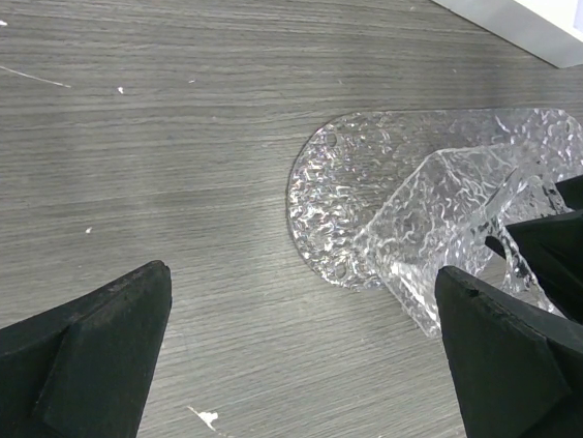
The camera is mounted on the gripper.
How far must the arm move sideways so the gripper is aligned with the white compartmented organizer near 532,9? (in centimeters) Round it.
15 cm right
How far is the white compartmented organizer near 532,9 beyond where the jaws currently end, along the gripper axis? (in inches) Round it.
8 in
